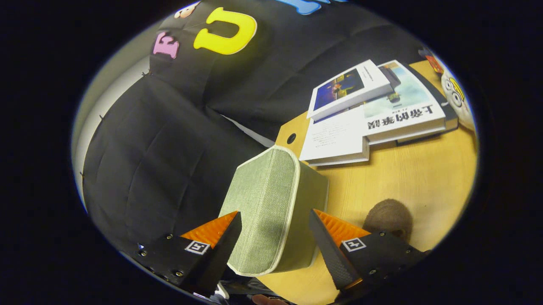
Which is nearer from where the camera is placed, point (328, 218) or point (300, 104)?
point (328, 218)

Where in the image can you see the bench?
(403,181)

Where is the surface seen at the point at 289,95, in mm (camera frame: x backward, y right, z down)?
(-596, 63, -342)

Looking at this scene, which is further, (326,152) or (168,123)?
(168,123)

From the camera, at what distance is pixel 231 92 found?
68.4 centimetres

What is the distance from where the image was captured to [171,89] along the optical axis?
27.20 inches

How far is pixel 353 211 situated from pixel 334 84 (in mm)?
374

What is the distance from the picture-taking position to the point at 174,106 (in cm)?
71.1

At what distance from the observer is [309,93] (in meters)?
0.546

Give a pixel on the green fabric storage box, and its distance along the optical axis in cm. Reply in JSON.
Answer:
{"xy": [272, 203], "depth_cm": 21.1}

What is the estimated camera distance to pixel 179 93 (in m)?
0.735

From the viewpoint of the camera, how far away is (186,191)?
0.689 meters

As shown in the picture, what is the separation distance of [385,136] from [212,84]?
0.860 meters

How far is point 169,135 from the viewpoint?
2.237 ft

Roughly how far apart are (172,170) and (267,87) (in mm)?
753

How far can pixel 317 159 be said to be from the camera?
30.3 centimetres

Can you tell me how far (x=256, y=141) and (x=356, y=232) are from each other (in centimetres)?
97.5

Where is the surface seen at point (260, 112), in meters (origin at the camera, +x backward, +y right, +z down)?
(-0.782, -0.097, -0.307)

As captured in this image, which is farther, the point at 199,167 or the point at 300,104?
the point at 199,167
